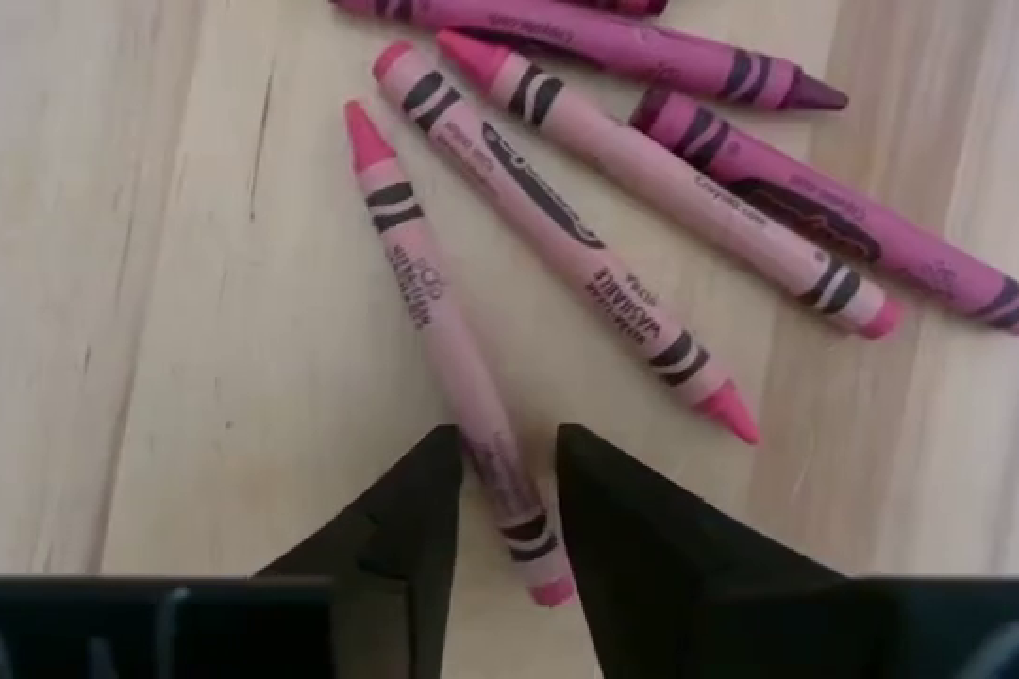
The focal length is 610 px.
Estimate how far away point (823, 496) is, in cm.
11.0
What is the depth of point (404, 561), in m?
0.061
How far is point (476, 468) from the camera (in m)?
0.108
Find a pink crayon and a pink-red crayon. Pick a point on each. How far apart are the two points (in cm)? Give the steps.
Pink crayon: pixel (640, 49), depth ~ 10.1 cm
Pink-red crayon: pixel (527, 91), depth ~ 10.3 cm
Offset across the image ~ 2.0 cm
Depth offset = 10.3 - 10.1 = 0.2 cm
Straight-line distance = sqrt(offset across the image**2 + depth offset**2) = sqrt(2.0**2 + 0.2**2) = 2.0 cm
